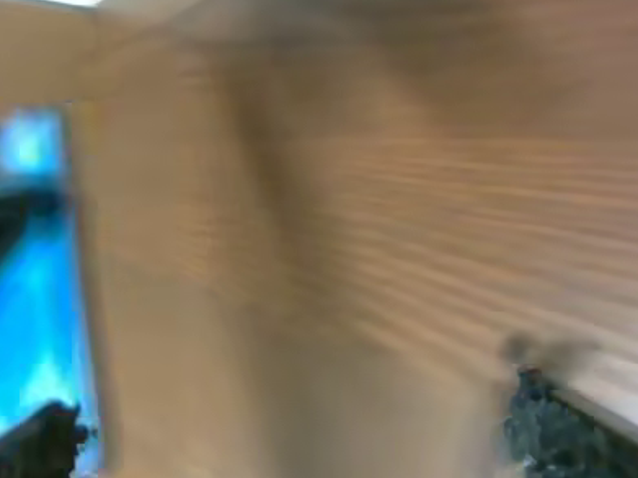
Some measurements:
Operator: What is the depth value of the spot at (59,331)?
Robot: 0.211 metres
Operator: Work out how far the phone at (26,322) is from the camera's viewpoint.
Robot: 0.214 metres
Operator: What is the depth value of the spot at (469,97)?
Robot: 0.285 metres
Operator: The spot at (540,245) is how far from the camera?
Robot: 0.263 metres
